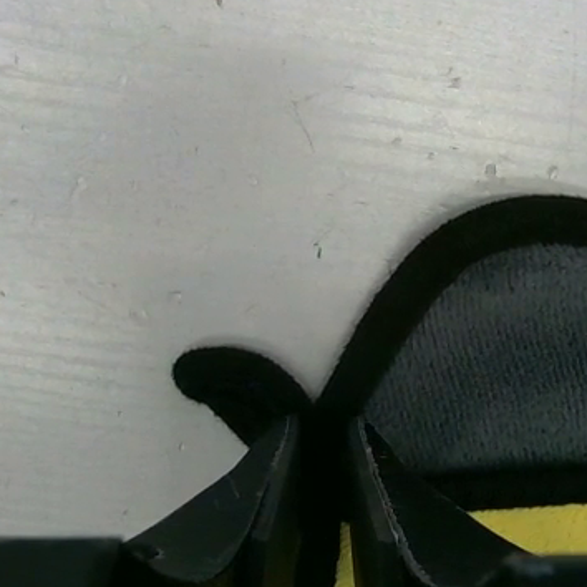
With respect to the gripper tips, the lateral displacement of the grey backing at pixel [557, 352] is 0.05 m right.
